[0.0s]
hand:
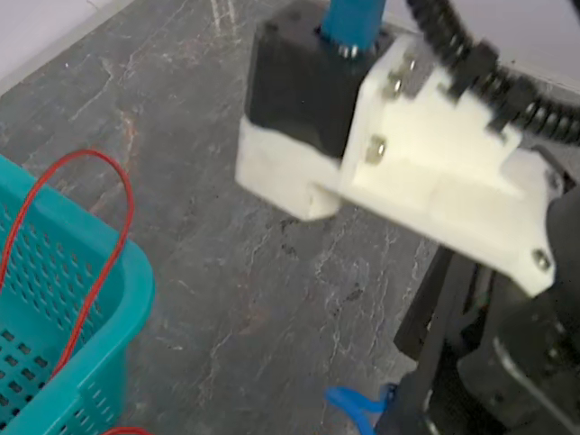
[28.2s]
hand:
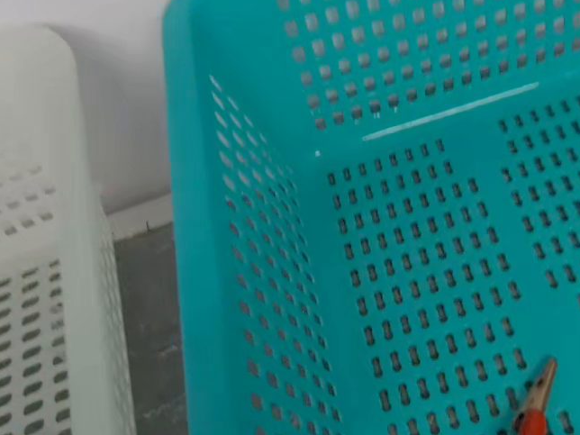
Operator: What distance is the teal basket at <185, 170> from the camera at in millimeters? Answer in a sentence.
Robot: The teal basket at <185, 170> has a depth from the camera of 228 mm.
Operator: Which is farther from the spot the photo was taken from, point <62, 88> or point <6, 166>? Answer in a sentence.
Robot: Between point <62, 88> and point <6, 166>, the more distant from the lens is point <6, 166>.
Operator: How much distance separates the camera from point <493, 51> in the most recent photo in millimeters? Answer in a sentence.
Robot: From the lens, point <493, 51> in the most recent photo is about 317 mm away.
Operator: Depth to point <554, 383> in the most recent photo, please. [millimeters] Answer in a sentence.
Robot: Point <554, 383> in the most recent photo appears at a camera distance of 250 mm.
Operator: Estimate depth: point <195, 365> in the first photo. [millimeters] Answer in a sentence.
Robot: The distance between the lens and point <195, 365> in the first photo is 375 mm.
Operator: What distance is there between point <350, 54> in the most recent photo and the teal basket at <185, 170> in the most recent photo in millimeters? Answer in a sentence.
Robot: distance from point <350, 54> in the most recent photo to the teal basket at <185, 170> in the most recent photo is roughly 127 mm
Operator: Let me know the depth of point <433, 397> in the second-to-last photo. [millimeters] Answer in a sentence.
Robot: The depth of point <433, 397> in the second-to-last photo is 135 mm.
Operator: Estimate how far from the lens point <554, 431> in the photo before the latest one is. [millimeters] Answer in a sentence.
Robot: Measured from the camera, point <554, 431> in the photo before the latest one is 127 mm away.
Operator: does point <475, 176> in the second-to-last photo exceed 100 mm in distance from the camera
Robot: yes
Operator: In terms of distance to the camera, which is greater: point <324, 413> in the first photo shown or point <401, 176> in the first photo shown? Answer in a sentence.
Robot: Of the two, point <324, 413> in the first photo shown and point <401, 176> in the first photo shown, the farther is point <324, 413> in the first photo shown.
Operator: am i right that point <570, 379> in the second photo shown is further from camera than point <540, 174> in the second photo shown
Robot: no
